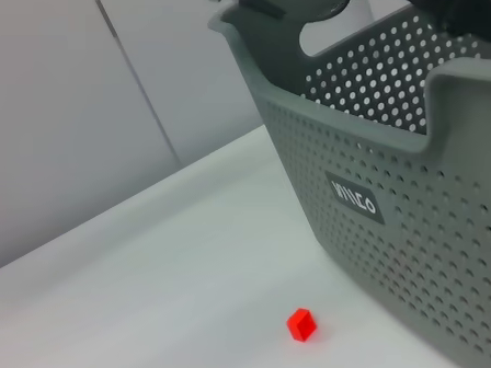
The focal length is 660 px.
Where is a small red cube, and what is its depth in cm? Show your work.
Position in the image: (300, 324)
Edge pixels: (291, 335), (311, 315)
Size in pixels = √((311 − 291)² + (335 − 315)²) = 28 px
Physical size ≈ 1.8 cm
Distance from the camera = focal length × physical size / size in pixels = 660 × 1.8 / 28 = 42.4 cm
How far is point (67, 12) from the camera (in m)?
0.704
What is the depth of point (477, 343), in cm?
30.5
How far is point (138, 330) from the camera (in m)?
0.512
